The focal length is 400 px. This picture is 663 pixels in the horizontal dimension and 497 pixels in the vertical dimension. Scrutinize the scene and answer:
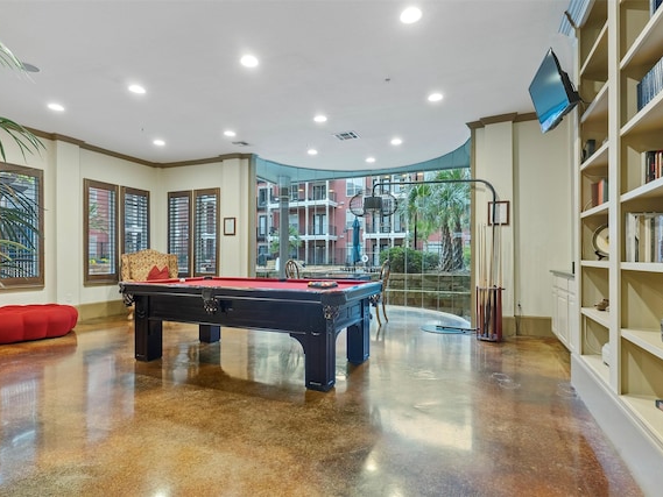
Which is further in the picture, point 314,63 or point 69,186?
point 69,186

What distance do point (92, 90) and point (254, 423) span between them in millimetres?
4252

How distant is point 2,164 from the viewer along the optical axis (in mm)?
5625

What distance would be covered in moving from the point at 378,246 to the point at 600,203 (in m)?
5.63

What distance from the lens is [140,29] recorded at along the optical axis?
3.40m

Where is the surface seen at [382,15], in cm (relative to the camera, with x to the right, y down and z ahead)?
(41, -189, 324)

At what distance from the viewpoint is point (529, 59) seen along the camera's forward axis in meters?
3.99

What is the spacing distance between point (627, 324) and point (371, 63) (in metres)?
3.13

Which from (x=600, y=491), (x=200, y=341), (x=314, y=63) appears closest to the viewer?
(x=600, y=491)

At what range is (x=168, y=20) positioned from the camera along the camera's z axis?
3.26 m

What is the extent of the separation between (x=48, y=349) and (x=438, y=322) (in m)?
5.47

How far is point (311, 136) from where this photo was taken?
6.42 m

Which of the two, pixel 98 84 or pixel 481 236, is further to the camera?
pixel 481 236

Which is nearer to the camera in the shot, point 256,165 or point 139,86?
point 139,86

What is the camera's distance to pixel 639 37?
2220 mm

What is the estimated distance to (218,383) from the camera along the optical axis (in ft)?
11.8

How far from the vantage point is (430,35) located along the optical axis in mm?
3527

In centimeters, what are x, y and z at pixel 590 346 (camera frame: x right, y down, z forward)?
(214, 81, 333)

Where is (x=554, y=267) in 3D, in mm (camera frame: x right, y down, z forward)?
(3051, 255, 5509)

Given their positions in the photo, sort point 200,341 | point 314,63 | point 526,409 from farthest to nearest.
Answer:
1. point 200,341
2. point 314,63
3. point 526,409

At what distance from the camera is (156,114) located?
544 cm

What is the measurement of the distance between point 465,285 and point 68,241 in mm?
7049

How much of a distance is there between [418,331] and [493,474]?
3.78 metres
